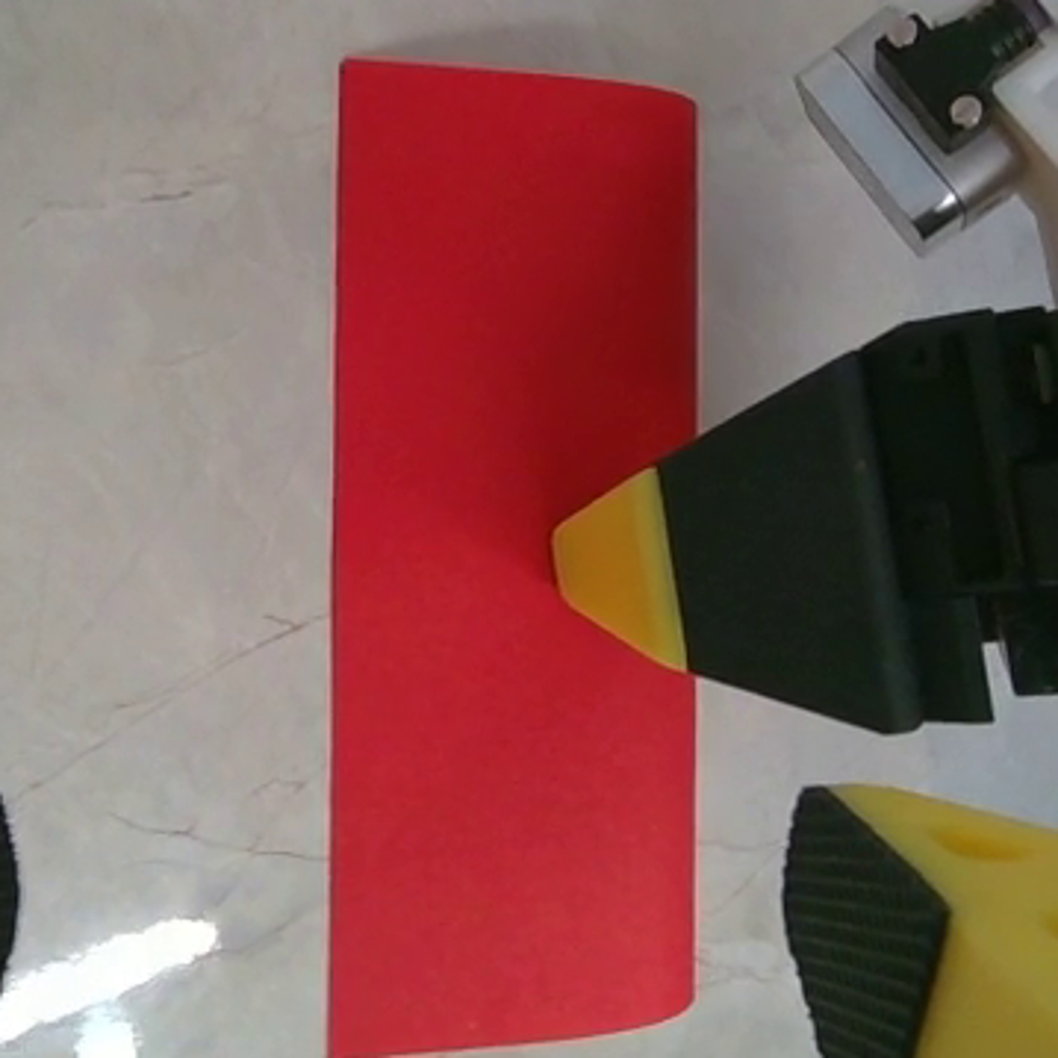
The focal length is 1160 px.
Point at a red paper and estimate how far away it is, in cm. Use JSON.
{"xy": [517, 210], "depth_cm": 24.8}
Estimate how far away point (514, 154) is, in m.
0.25
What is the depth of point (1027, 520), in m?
0.17
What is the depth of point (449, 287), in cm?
23.8
